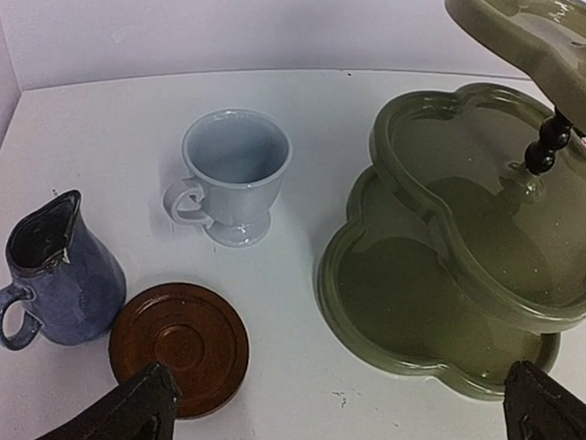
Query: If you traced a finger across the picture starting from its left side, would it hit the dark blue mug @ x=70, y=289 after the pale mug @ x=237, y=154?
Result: No
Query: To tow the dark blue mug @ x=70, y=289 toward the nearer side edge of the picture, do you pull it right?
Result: No
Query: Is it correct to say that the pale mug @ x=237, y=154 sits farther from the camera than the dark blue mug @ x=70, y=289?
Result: Yes
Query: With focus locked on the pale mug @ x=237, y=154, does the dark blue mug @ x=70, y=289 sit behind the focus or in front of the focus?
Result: In front of the focus
